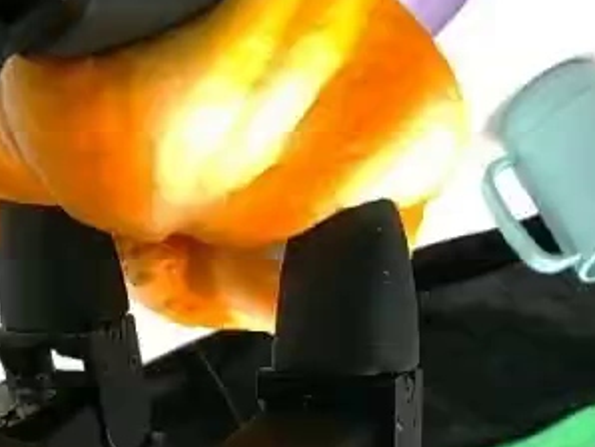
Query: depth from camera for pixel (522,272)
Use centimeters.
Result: Roughly 94.3 cm.
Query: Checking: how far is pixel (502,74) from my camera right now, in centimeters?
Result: Roughly 39.3 cm.
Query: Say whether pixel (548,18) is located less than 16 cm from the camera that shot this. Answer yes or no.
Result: no
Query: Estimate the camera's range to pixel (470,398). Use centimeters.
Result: About 86.9 cm.
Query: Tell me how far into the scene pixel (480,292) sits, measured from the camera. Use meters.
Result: Somewhere near 0.925 m.
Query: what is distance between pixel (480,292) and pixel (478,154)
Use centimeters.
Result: I'd say 49.9 cm.
